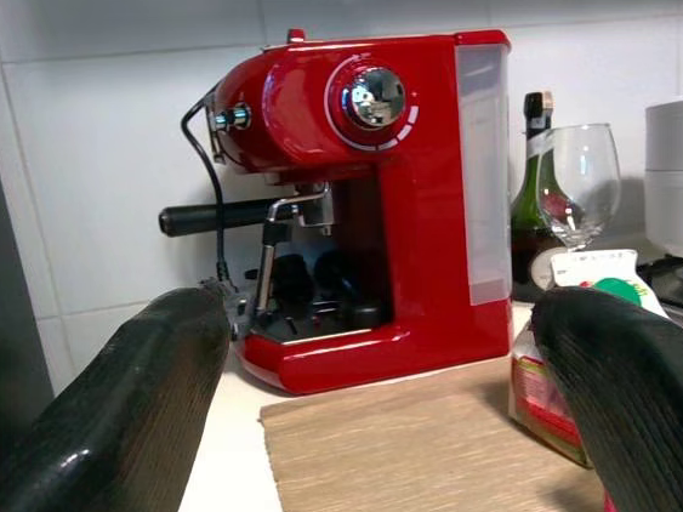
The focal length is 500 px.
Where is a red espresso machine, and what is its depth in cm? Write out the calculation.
Location: (366, 197)
Edges: (333, 40), (335, 388)
Size in pixels = √((335 − 333)² + (388 − 40)²) = 348 px
Physical size ≈ 27.1 cm
Distance = focal length × physical size ÷ size in pixels = 500 × 27.1 ÷ 348 = 38.9 cm
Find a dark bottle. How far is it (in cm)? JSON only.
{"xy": [536, 149], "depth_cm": 57.3}
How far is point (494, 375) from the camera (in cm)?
40.2
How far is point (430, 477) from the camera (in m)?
0.279
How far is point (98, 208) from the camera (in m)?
0.562
